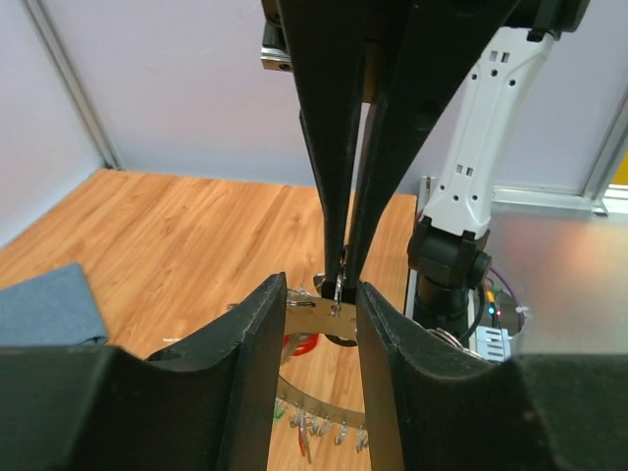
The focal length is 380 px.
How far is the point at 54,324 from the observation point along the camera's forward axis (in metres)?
0.519

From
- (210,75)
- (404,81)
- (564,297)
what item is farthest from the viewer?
(210,75)

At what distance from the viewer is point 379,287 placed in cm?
55.5

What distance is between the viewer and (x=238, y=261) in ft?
2.017

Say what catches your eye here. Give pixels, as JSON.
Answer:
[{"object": "keys", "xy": [302, 343]}]

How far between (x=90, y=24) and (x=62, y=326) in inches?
22.02

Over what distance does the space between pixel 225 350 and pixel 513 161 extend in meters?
0.727

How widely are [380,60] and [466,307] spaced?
459mm

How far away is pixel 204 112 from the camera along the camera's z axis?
0.773 m

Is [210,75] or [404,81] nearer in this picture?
[404,81]

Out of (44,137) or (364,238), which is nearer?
(364,238)

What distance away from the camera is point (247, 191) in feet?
2.496

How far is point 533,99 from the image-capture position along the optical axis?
2.000 ft

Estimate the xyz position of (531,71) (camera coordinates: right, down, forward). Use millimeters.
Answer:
(186, -148, 334)

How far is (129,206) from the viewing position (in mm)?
751

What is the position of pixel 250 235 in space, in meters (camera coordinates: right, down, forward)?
(-0.120, -0.007, 0.662)

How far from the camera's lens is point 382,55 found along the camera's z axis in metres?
0.099

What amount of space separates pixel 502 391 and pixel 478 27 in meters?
0.080
